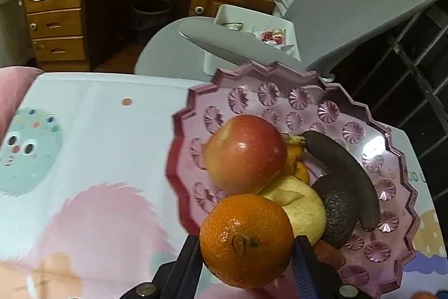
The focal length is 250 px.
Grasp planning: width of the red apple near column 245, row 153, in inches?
2.5 in

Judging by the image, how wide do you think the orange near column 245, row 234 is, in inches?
1.6 in

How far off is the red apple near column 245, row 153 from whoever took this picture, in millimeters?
183 mm

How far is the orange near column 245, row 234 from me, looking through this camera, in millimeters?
99 mm

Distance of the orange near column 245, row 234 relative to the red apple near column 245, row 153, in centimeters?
9.3 cm

